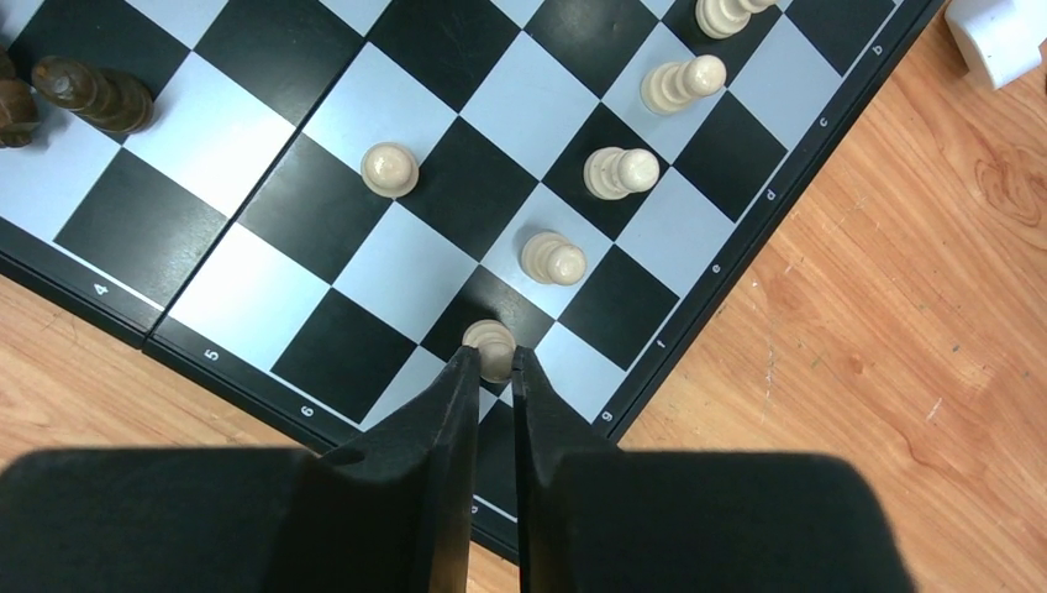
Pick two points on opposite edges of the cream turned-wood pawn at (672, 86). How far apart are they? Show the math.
True size ≈ 2.7 cm
Edges: (644, 101), (723, 62)
Size in the image = sqrt((723 - 644)^2 + (101 - 62)^2) = 88 px
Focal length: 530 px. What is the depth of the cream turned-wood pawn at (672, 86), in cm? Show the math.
Depth = focal length * true size / size in the image = 530 * 2.7 / 88 = 16.3 cm
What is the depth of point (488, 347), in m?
0.15
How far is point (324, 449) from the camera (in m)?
0.17
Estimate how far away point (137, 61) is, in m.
0.14
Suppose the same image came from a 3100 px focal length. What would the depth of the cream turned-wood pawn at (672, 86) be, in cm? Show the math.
Depth = focal length * true size / size in the image = 3100 * 2.7 / 88 = 95.1 cm
